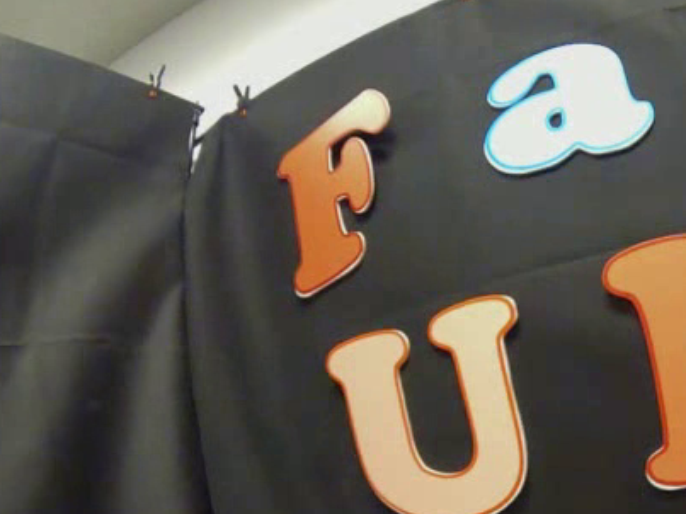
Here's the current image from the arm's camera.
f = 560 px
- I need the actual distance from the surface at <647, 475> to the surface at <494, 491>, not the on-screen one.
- 8.0 inches
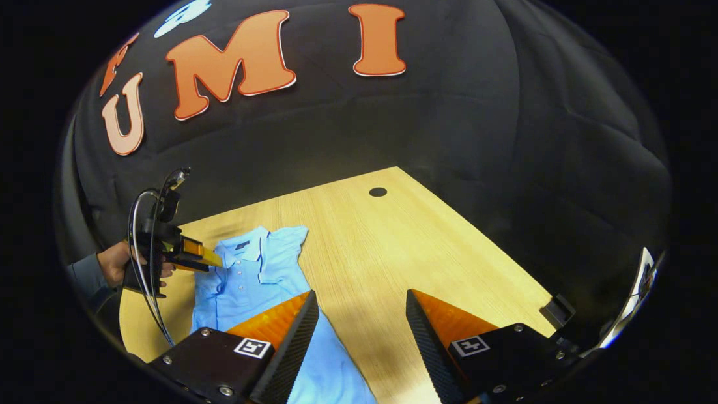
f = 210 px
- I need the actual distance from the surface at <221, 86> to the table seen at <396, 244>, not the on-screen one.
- 23.8 inches
